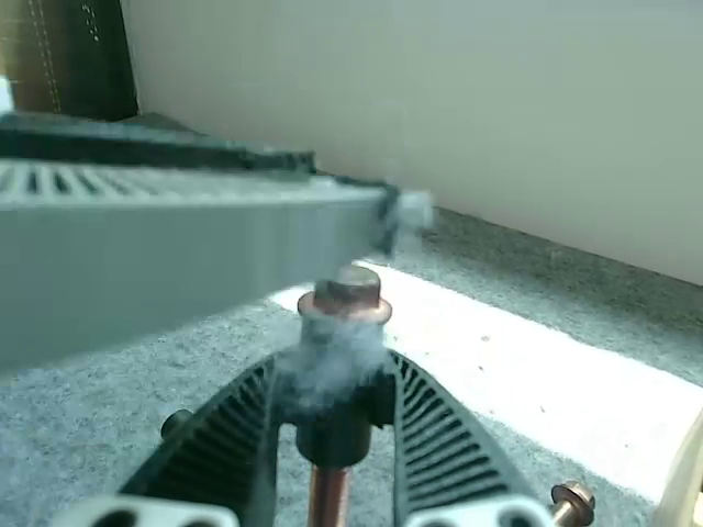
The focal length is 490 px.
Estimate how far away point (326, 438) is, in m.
0.11
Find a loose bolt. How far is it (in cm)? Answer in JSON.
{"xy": [572, 502], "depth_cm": 22.5}
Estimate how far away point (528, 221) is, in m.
0.47
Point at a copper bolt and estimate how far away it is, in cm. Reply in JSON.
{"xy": [348, 298], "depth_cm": 10.7}
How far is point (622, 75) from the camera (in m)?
0.39
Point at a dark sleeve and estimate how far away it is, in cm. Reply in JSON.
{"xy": [331, 432], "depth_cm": 11.2}
